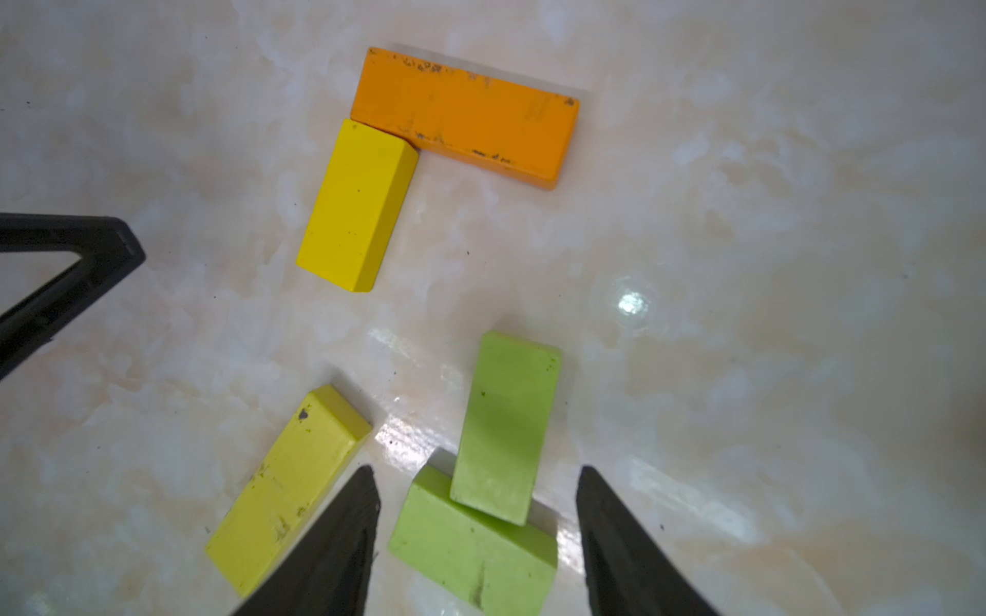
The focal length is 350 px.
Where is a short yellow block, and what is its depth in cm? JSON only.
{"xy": [326, 430], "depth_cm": 14.2}
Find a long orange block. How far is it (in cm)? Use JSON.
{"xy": [491, 122], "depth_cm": 12.9}
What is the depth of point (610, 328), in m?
0.133
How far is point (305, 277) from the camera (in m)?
0.160
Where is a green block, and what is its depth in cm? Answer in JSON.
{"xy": [491, 561], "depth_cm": 12.7}
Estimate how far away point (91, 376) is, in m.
0.187
